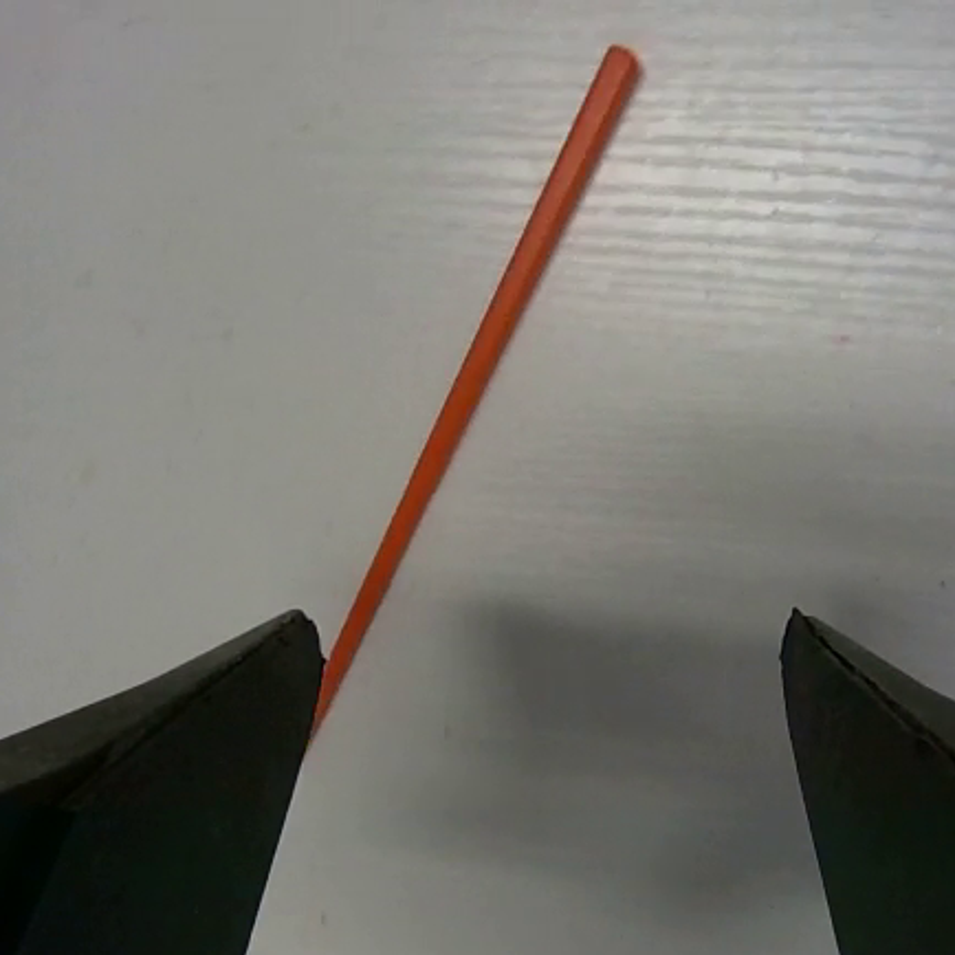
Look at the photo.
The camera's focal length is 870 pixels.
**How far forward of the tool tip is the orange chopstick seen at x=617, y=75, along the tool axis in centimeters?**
~10.2 centimeters

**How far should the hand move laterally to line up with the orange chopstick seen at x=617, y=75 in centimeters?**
right: 1.2 centimeters

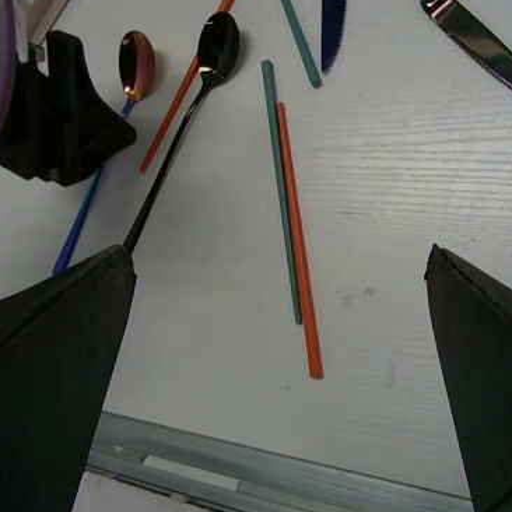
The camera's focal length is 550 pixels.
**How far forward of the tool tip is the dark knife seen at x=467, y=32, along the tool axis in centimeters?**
~21.3 centimeters

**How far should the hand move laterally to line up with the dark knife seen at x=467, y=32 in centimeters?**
right: 10.8 centimeters

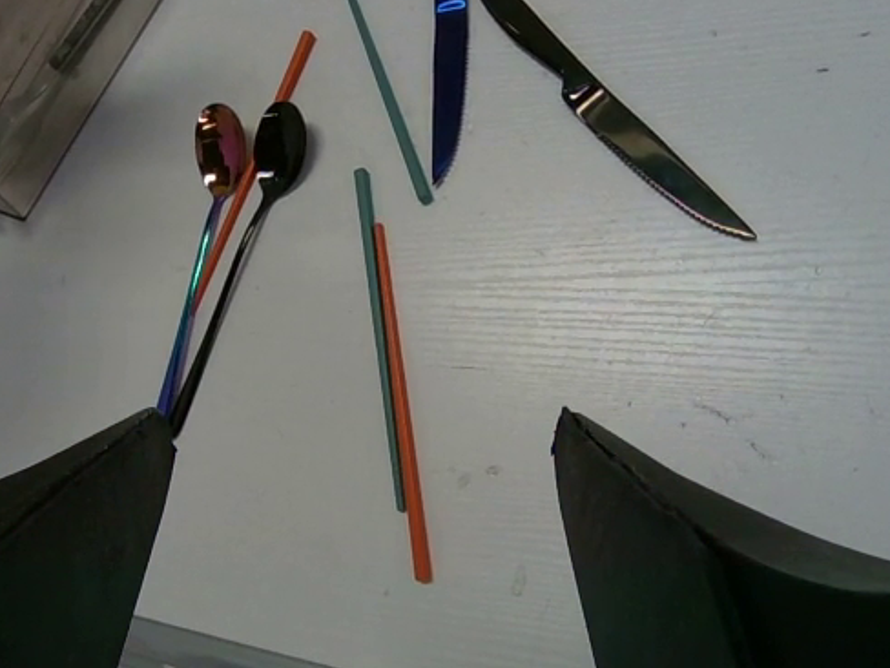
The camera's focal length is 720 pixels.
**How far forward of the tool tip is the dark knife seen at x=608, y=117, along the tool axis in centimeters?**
~22.2 centimeters

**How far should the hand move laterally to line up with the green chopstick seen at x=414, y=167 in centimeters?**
right: 1.7 centimeters

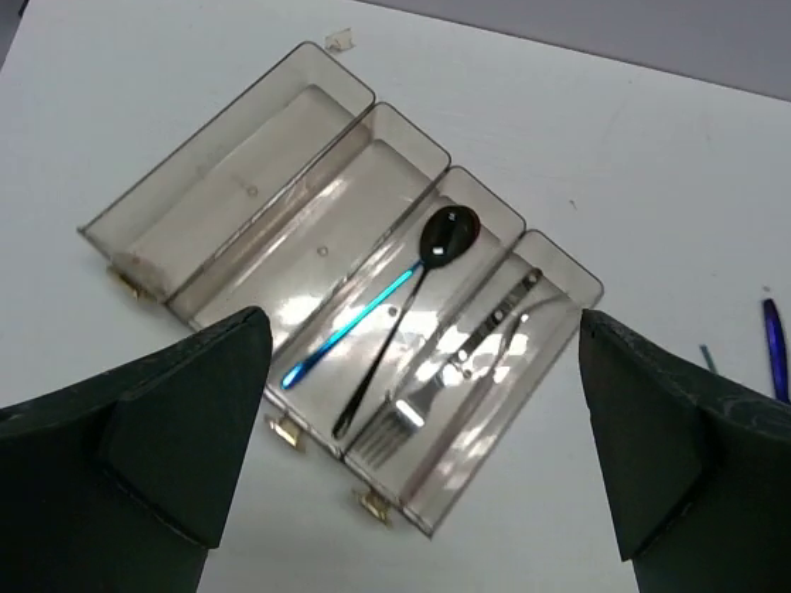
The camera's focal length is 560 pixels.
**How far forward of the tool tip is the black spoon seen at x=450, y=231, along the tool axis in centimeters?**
~23.0 centimeters

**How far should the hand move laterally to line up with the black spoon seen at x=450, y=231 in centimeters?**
right: 1.1 centimeters

